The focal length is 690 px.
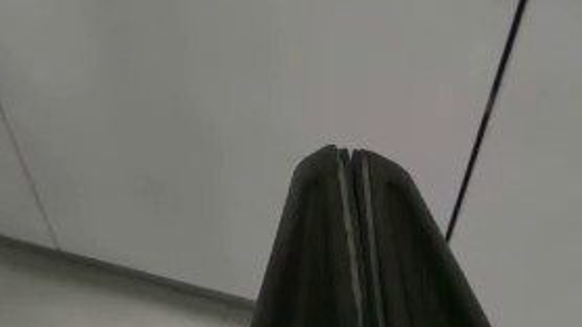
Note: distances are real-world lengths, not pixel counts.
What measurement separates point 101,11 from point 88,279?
0.45m

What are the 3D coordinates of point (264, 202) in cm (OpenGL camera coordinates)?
(-2.2, -3.4, -59.4)

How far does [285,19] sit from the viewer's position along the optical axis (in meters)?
0.45

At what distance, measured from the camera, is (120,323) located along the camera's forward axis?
79.6cm

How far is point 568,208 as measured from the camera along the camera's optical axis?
1.689 ft

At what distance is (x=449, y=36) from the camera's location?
1.414 feet

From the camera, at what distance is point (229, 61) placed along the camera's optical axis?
1.599 ft

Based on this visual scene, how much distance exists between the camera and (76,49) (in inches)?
20.29

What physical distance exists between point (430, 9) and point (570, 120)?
12.6 centimetres

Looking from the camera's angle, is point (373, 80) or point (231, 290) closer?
point (373, 80)

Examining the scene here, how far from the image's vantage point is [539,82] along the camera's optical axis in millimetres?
440

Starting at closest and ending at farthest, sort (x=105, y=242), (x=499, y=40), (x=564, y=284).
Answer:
(x=499, y=40), (x=564, y=284), (x=105, y=242)

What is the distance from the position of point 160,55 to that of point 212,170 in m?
0.12

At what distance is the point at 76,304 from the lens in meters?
0.81

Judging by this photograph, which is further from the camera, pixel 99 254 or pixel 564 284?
pixel 99 254

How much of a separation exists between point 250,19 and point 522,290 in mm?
345

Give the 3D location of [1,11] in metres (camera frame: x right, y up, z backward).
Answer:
(-0.211, 0.110, -0.506)

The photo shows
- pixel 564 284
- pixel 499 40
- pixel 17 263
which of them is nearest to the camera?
pixel 499 40

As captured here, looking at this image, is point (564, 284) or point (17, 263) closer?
point (564, 284)

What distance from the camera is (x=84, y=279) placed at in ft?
2.74

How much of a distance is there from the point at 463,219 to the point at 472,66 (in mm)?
156

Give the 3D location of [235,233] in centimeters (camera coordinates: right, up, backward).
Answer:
(-5.1, -6.6, -63.9)

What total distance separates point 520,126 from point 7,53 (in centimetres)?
38.9
